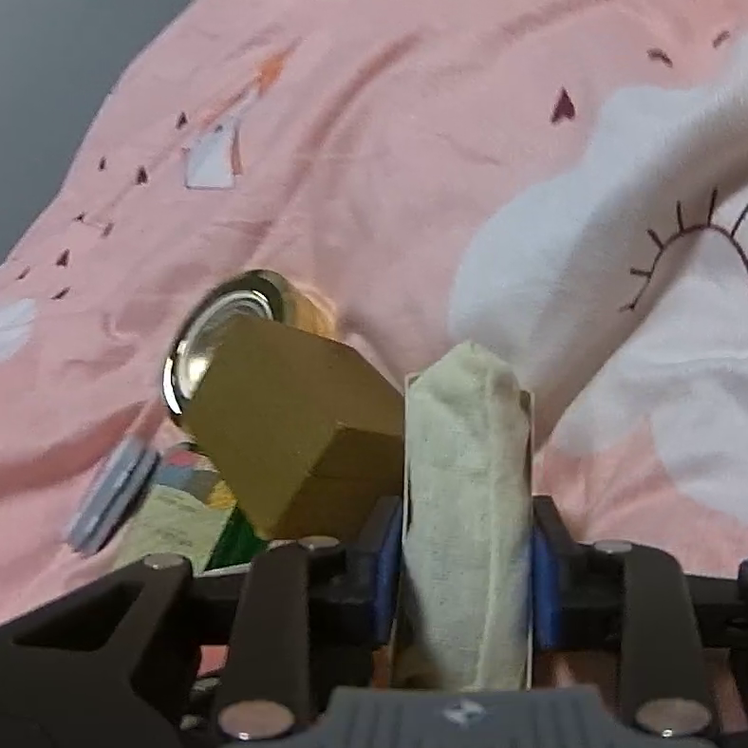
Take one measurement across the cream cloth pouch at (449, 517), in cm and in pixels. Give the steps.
Actual span ~ 2.1 cm
Edges: (403, 517), (532, 517)
Span in the image = 532 - 403 = 129 px
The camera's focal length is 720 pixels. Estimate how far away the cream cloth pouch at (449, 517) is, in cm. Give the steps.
Depth = focal length * actual span / span in the image = 720 * 2.1 / 129 = 11.7 cm
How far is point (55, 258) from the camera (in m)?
0.462
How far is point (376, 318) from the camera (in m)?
0.248
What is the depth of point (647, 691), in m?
0.062
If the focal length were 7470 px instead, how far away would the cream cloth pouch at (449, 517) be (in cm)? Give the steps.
Depth = focal length * actual span / span in the image = 7470 * 2.1 / 129 = 121.6 cm
